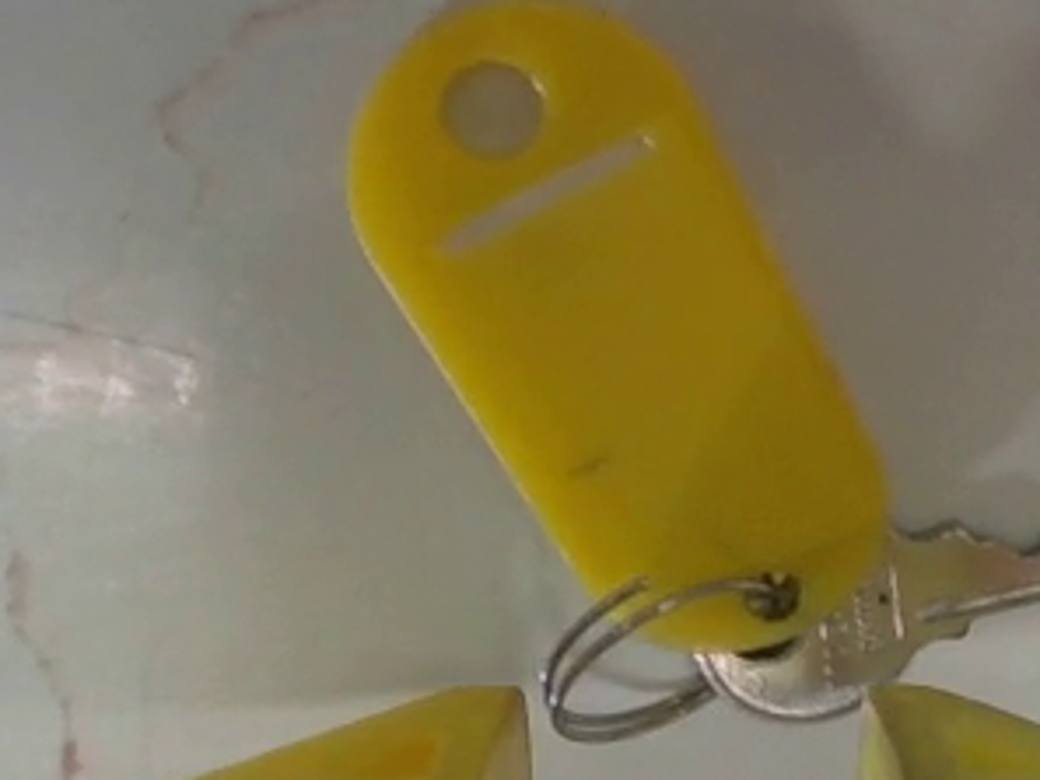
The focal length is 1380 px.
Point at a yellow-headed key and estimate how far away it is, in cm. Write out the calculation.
Location: (551, 211)
Opposite edges: (474, 418), (759, 233)
Size in the image = √((759 - 474)² + (418 - 233)²) = 340 px
Actual size ≈ 2.1 cm
Distance = focal length · actual size / size in the image = 1380 · 2.1 / 340 = 8.5 cm
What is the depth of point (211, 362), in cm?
8.8
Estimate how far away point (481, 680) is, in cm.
10.1
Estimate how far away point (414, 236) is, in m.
0.082
